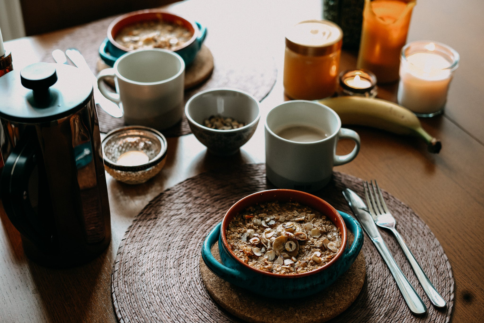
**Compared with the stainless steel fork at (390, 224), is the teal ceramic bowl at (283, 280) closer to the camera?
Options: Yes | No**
Yes

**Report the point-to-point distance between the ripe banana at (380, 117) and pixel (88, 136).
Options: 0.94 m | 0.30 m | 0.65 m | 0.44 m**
0.44 m

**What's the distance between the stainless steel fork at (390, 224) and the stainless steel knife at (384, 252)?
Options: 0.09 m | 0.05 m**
0.05 m

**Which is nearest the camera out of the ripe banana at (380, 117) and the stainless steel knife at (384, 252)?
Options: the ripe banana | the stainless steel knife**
the stainless steel knife

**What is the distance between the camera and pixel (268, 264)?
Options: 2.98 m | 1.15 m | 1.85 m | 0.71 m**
0.71 m

